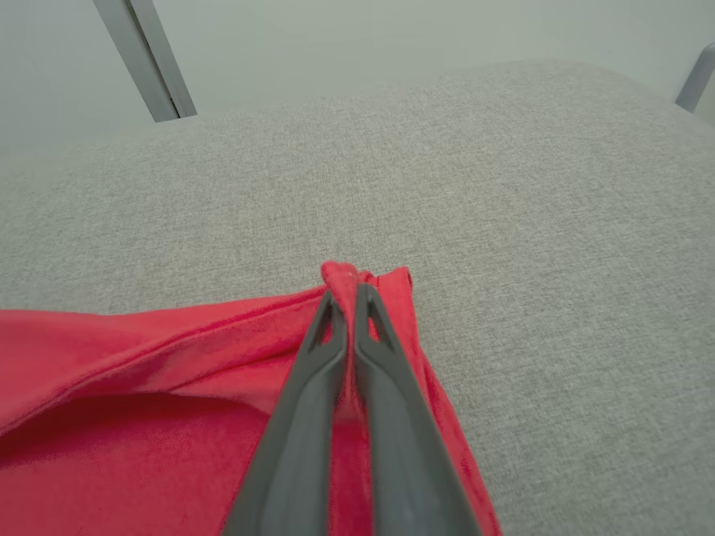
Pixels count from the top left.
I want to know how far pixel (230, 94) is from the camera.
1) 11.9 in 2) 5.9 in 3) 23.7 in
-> 3)
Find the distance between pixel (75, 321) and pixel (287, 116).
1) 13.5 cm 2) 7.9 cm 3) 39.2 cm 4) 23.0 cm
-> 4)
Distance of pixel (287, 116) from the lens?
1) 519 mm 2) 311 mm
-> 2)
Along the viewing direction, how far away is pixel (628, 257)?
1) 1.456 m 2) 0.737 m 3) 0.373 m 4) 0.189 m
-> 4)
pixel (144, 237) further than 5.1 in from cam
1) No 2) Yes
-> 2)
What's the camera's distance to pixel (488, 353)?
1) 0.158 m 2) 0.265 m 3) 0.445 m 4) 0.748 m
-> 1)
